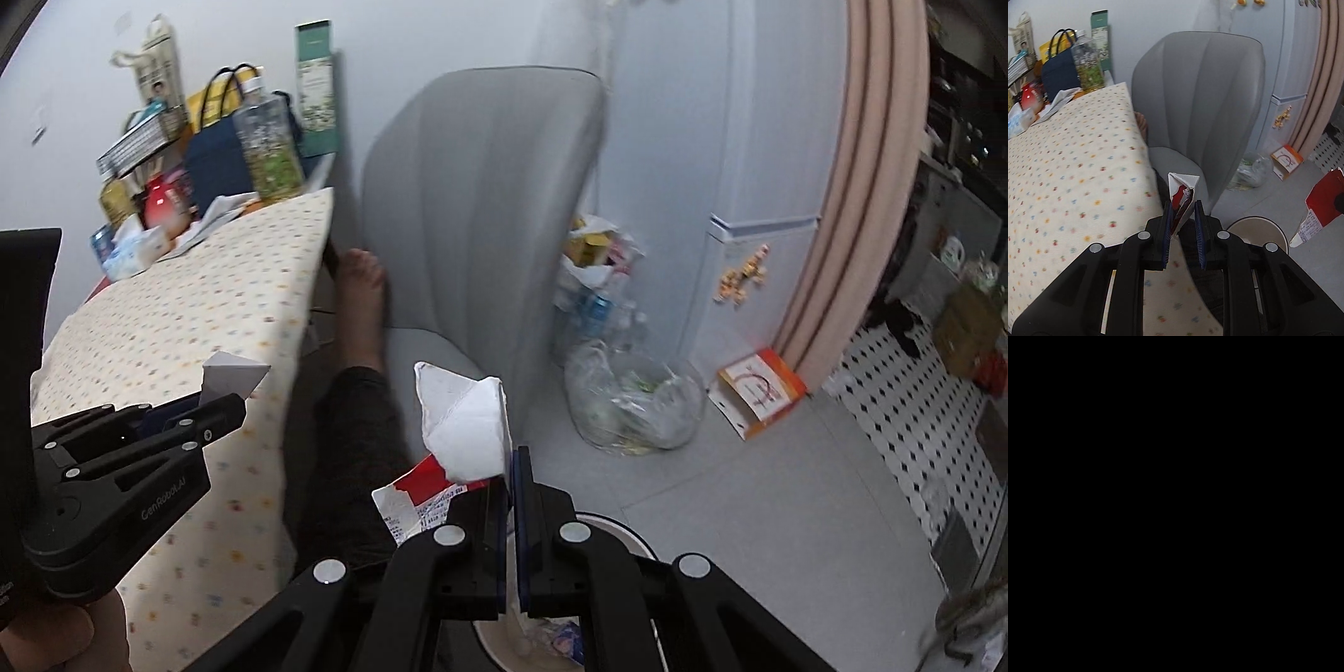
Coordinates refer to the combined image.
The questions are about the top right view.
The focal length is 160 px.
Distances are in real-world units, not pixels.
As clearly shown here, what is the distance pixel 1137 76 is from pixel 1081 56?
231 mm

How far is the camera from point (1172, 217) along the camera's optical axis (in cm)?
10.8

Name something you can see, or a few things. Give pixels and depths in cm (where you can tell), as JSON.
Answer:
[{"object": "grey chair", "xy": [1200, 103], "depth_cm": 46.8}, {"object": "round trash bin", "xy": [1281, 232], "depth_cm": 41.4}, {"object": "table", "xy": [1052, 168], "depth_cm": 22.3}, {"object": "tissue pack", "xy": [1019, 121]}]

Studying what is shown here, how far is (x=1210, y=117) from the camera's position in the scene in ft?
1.476

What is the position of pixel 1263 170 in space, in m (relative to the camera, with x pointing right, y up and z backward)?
(0.508, -0.017, -0.824)

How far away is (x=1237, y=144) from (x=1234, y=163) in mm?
56

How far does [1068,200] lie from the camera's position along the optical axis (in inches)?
7.12

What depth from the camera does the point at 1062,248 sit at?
137 millimetres

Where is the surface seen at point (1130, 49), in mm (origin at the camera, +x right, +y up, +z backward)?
(-272, 676, -703)

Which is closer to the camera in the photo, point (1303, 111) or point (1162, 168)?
point (1162, 168)

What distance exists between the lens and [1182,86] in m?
0.486

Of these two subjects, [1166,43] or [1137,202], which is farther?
[1166,43]

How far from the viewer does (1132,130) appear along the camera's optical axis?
0.919 feet

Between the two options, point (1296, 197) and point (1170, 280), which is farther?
point (1296, 197)

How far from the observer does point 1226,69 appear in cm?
34.8

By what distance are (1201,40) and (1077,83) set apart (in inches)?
18.40

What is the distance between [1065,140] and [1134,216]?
24.0 cm

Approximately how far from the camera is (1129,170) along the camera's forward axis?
0.685ft
